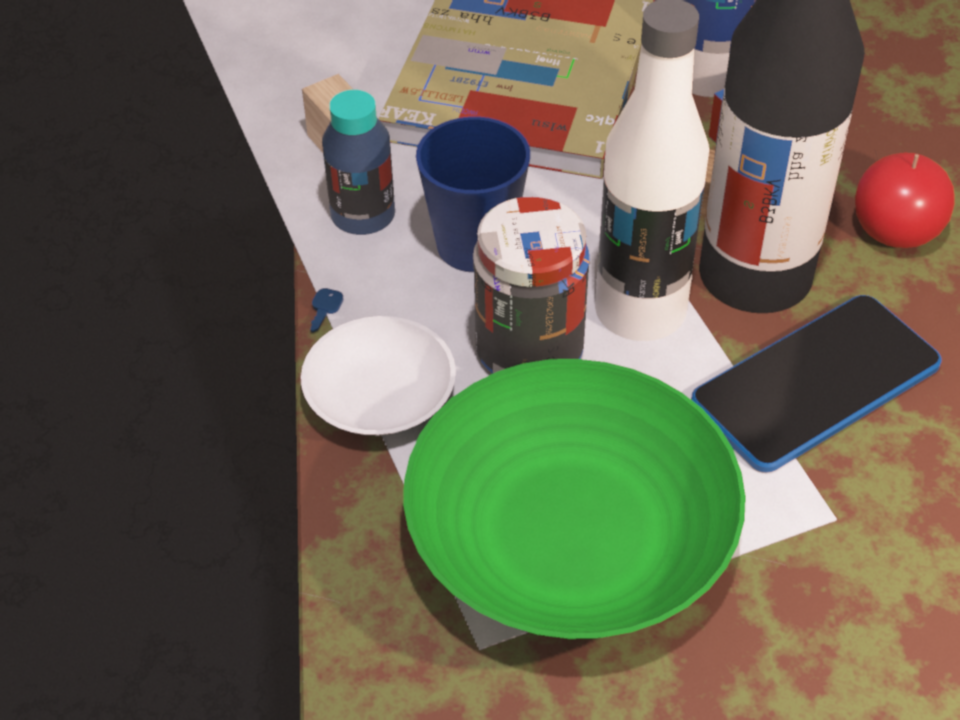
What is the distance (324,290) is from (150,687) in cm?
76.4

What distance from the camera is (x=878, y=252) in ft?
3.317

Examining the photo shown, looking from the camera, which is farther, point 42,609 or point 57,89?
point 57,89

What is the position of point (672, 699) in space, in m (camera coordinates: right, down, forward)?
(0.102, 0.181, 0.796)

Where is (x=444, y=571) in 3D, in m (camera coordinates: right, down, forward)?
(-0.019, 0.115, 0.813)

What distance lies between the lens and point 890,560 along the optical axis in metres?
0.851

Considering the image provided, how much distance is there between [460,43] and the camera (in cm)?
113.0

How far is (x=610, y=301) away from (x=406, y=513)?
8.30 inches

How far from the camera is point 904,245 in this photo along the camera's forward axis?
3.257 ft

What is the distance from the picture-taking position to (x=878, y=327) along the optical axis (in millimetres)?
954

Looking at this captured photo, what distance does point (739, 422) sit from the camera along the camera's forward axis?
2.970 ft

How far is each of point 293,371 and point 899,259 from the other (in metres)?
1.017

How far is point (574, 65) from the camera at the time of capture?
111.1cm

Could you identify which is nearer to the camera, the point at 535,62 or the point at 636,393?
the point at 636,393

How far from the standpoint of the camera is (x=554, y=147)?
105.2cm

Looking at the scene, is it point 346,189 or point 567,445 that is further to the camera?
point 346,189

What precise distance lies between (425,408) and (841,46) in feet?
1.056
